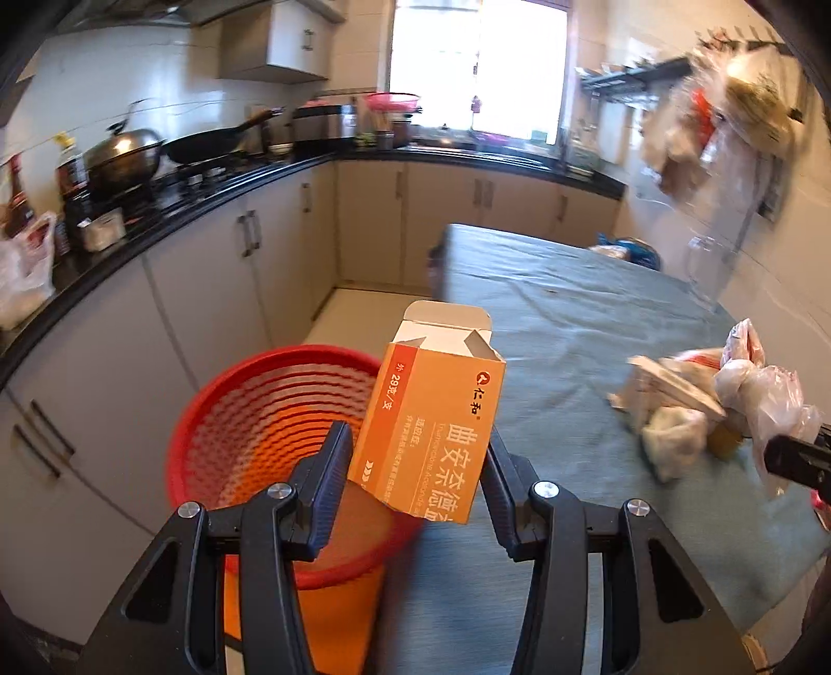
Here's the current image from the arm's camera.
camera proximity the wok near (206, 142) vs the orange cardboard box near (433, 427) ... The orange cardboard box.
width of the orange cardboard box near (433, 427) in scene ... 4.4 centimetres.
